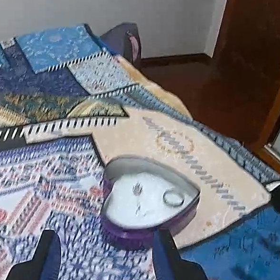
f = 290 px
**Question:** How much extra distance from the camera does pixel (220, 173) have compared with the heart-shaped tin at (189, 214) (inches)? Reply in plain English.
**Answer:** Pixel (220, 173) sits deeper in the scene than the heart-shaped tin at (189, 214), by 3.1 inches.

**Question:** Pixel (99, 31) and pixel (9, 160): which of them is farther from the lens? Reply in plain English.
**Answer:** Between pixel (99, 31) and pixel (9, 160), the greater distance from the camera belongs to pixel (99, 31).

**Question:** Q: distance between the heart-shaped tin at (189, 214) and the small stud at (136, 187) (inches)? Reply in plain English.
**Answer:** The heart-shaped tin at (189, 214) and the small stud at (136, 187) are 2.4 inches apart.

